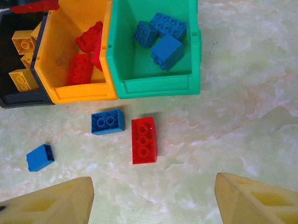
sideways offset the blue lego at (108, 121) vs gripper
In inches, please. 2.7 to the left
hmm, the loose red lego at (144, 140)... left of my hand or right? left
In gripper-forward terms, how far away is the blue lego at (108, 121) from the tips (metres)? 0.181
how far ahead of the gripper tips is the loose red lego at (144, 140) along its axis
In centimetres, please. 15.0
